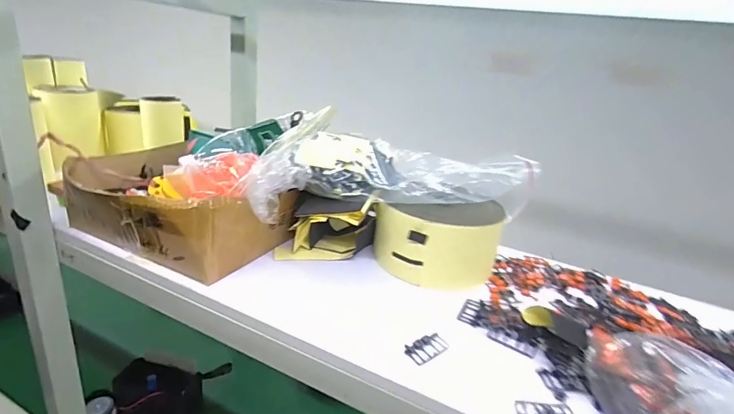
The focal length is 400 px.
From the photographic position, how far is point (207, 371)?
3.136 feet

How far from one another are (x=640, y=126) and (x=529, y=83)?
39.3 centimetres

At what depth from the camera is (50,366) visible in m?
0.64

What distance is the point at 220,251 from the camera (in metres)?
0.50

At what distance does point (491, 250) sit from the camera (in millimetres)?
592

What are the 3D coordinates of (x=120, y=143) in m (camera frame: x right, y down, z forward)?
(-0.567, -0.145, 0.917)

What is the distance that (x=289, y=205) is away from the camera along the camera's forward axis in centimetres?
58.6

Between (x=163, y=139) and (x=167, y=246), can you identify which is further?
(x=163, y=139)

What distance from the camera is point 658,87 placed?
1.13 metres

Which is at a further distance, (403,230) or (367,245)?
(367,245)

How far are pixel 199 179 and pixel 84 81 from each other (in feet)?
2.43

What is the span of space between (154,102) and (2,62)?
329mm

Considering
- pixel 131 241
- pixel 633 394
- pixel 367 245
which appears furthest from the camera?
pixel 367 245

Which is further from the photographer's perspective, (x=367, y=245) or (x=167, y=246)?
(x=367, y=245)

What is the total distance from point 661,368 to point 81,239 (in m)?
0.72

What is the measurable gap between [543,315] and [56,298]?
2.306 feet

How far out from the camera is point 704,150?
1.09m

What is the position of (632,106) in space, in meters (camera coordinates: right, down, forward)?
(0.842, -0.318, 1.266)

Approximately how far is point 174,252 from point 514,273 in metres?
0.49

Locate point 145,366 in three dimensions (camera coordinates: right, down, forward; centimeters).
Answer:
(-52.4, 37.6, 94.5)

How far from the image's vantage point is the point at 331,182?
0.56 metres

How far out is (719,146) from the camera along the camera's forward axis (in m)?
1.03

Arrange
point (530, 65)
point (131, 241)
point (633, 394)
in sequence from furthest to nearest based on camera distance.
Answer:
point (530, 65) > point (131, 241) > point (633, 394)
